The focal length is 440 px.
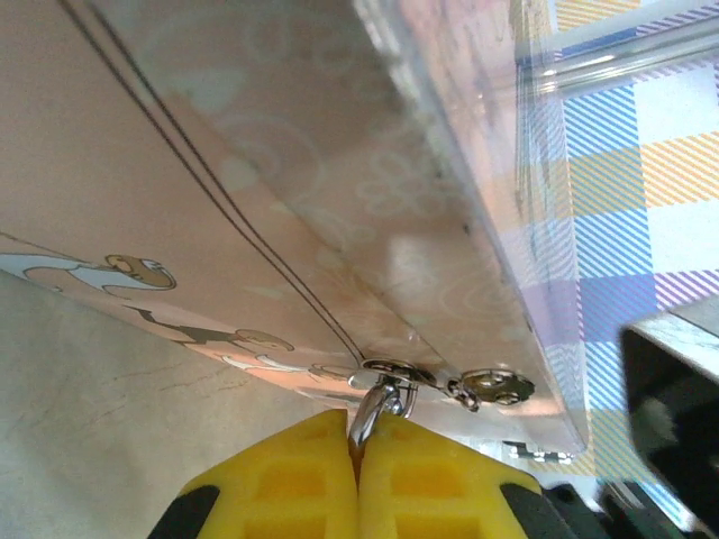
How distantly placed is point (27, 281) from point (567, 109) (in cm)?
71.2

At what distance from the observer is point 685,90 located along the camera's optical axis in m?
0.572

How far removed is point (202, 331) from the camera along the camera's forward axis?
98 mm

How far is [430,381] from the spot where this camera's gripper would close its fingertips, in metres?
0.020

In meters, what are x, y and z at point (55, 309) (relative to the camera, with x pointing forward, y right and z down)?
(0.087, -0.059, 0.008)

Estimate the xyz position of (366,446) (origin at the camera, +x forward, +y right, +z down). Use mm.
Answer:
(75, 2, 30)

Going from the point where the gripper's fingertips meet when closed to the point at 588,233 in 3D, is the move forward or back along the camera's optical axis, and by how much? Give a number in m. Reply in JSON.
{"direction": "forward", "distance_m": 0.520}

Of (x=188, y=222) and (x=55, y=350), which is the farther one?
(x=55, y=350)

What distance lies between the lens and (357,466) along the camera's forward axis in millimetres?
71

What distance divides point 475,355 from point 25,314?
3.29 inches

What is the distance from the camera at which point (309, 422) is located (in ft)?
0.277

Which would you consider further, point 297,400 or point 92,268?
point 297,400

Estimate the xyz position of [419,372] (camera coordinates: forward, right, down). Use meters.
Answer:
(0.091, 0.014, 0.021)

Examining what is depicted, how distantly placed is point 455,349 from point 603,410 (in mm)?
619

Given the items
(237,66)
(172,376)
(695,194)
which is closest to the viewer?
(237,66)

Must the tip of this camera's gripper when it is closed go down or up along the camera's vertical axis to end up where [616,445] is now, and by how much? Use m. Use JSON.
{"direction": "down", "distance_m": 0.192}

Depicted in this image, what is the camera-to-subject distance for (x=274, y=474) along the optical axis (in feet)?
0.230

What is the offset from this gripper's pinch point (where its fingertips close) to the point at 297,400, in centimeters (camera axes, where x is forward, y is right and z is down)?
(6.1, -2.0, 1.0)

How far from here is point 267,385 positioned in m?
0.141

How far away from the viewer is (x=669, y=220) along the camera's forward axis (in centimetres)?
56.7

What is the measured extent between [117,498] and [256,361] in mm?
42

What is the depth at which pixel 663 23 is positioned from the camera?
551 millimetres

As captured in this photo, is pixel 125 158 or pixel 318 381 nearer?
pixel 125 158

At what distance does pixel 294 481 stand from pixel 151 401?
0.168 feet

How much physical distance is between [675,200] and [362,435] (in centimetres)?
65.3

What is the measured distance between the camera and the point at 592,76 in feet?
2.007

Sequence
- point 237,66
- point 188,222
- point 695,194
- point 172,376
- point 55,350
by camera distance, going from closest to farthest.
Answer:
point 237,66 < point 188,222 < point 55,350 < point 172,376 < point 695,194
